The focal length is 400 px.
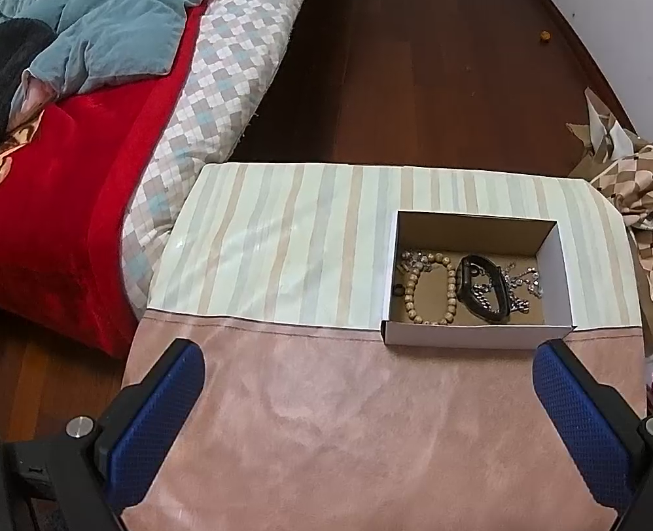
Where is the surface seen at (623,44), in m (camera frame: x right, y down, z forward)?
(0.986, -0.724, 0.916)

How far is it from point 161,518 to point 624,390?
50.0 centimetres

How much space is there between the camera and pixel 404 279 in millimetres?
429

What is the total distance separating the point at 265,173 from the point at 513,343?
0.372 metres

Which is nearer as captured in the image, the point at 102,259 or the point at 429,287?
the point at 429,287

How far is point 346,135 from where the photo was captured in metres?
1.158

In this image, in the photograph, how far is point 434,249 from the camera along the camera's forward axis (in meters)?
0.438

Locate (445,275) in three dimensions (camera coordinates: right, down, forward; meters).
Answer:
(0.129, 0.012, 0.425)

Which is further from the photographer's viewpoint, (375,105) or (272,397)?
(375,105)

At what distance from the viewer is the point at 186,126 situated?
0.566 meters

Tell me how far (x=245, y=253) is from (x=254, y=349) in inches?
4.65

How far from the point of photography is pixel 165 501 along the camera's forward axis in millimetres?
338

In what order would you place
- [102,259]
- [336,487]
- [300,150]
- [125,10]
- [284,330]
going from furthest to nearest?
1. [300,150]
2. [125,10]
3. [102,259]
4. [284,330]
5. [336,487]

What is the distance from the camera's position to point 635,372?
0.336 meters

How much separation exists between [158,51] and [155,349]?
1.676 feet

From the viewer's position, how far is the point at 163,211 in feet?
1.642

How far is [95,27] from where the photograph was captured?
590 millimetres
